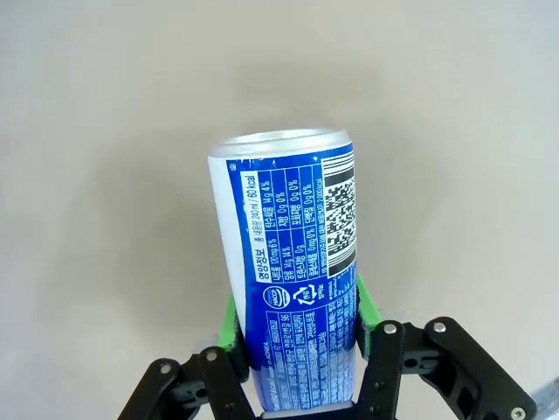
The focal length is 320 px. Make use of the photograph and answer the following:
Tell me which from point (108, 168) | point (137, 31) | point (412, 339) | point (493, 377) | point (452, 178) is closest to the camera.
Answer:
point (493, 377)

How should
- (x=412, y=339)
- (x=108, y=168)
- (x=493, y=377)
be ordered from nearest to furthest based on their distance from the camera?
1. (x=493, y=377)
2. (x=412, y=339)
3. (x=108, y=168)

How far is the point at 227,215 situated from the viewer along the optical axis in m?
0.106

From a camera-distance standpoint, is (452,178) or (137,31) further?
(452,178)

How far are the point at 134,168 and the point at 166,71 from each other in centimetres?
6.2

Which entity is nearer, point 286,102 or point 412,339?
point 412,339

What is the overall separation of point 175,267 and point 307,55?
0.158m

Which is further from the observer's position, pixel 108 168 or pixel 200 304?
pixel 200 304

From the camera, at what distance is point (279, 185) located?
9.7cm

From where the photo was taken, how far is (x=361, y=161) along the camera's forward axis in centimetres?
19.1

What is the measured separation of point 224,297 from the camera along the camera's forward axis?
0.698 feet

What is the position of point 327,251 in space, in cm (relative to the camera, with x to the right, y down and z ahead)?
(1.6, 1.2, 10.6)

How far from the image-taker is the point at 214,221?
0.195m

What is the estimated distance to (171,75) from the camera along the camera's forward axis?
164 mm

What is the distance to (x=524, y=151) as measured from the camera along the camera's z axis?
0.649 ft

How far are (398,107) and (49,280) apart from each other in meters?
0.282

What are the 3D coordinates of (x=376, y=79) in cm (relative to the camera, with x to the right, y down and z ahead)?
(5.8, -8.2, 17.4)

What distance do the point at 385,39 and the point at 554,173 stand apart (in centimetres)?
19.9

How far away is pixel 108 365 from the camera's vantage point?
8.94 inches

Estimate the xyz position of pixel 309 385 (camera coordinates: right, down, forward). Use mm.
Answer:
(12, 71, 118)

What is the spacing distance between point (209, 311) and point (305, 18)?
20.1cm

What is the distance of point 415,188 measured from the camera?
0.199 metres

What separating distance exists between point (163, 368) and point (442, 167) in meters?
0.200
